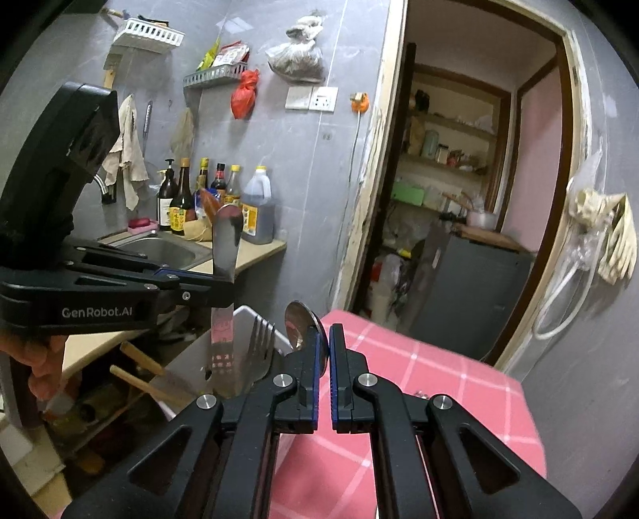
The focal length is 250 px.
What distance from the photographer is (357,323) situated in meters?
0.48

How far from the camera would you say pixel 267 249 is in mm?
768

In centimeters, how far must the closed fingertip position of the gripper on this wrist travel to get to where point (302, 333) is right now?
1.2

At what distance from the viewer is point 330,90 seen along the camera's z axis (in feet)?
2.03

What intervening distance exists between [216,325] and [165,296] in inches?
2.81

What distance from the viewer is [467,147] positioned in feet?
5.14

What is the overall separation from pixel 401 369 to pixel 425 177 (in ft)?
5.96

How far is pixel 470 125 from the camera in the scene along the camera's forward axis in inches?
55.88

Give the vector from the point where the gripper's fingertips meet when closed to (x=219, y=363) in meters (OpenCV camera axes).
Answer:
(-0.083, 0.039, 0.046)

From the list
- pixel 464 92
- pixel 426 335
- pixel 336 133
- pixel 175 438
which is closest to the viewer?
pixel 175 438

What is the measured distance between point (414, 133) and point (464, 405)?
1939mm

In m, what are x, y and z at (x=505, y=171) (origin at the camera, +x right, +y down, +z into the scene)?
(1.393, -0.739, 1.351)

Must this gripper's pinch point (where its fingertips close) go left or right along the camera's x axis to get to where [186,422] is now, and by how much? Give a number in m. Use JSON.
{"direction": "left", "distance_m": 0.040}

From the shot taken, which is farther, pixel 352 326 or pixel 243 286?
pixel 243 286

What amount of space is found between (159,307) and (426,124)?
2167 mm

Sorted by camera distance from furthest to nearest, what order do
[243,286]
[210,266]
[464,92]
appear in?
[464,92], [243,286], [210,266]

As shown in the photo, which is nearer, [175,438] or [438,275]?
[175,438]

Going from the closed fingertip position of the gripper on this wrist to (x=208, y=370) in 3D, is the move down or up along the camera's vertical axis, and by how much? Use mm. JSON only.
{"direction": "down", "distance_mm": 44}

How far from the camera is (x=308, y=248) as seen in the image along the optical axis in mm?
834

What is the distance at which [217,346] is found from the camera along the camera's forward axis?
17.0cm

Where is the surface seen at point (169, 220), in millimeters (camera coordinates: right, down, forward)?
(-538, -174, 743)

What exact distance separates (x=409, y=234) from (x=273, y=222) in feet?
4.70

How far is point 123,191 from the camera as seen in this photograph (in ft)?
2.02

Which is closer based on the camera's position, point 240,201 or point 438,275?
point 240,201

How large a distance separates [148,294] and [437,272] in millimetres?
1140

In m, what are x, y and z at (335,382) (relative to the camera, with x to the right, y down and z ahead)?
(0.005, 0.041, 0.082)

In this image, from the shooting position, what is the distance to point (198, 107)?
795 millimetres
